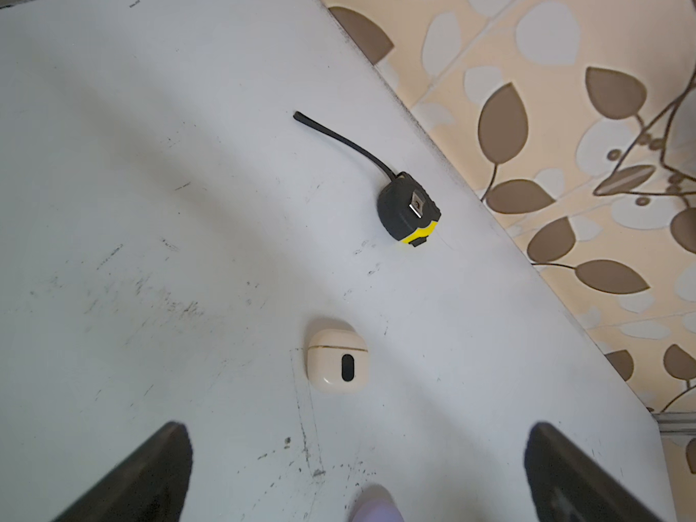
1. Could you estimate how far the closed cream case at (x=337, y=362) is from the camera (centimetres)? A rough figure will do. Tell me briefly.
In this image, the depth of the closed cream case at (x=337, y=362) is roughly 27 cm.
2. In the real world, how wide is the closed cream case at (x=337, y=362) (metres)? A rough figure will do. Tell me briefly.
The closed cream case at (x=337, y=362) is approximately 0.05 m in width.
